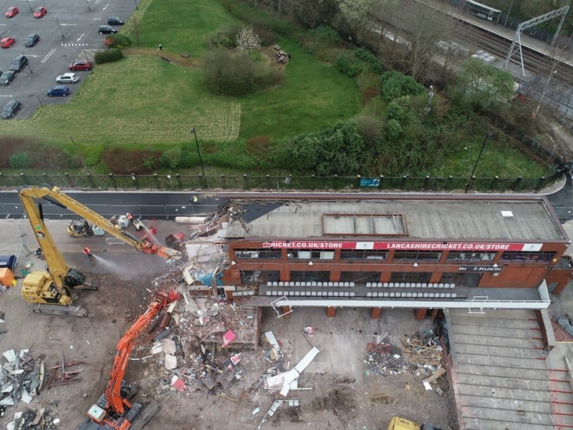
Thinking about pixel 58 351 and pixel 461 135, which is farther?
pixel 461 135

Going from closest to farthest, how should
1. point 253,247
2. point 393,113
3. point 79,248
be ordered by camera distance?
point 253,247
point 79,248
point 393,113

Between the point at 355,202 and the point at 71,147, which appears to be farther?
the point at 71,147

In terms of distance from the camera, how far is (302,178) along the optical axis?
166 feet

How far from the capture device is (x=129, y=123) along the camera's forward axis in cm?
5911

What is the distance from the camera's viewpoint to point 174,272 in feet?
136

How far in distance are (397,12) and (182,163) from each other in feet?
125

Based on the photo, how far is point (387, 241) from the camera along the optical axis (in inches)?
1261

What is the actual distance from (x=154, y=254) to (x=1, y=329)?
1473 centimetres

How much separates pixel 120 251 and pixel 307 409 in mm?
24985

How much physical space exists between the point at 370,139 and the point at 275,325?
2650 cm

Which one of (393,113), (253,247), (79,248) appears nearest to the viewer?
(253,247)

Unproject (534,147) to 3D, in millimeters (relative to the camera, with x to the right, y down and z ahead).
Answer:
(31932, -8728, 53307)

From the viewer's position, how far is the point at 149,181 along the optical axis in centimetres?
5165

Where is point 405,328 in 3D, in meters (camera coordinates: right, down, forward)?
(10.58, 10.05, 36.90)

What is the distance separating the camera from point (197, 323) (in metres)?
36.0

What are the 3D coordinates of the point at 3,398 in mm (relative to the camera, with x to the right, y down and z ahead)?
(-22251, 14455, 33204)

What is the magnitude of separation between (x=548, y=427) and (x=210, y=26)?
78333 mm

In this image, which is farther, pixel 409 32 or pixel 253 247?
pixel 409 32

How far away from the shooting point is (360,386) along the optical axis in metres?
33.6

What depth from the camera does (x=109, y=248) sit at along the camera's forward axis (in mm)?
44398

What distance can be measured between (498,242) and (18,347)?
134ft

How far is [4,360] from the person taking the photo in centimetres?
3554
